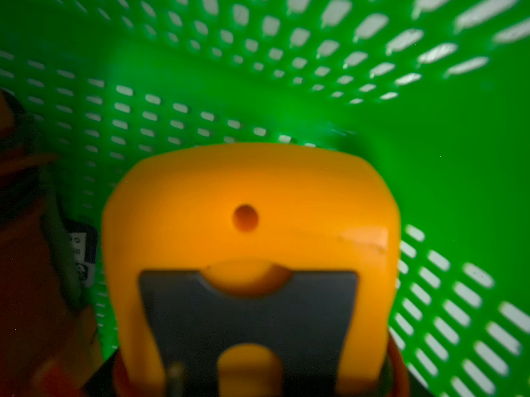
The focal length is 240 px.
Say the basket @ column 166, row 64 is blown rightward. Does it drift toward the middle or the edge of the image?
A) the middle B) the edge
A

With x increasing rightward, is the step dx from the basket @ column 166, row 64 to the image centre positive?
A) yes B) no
A

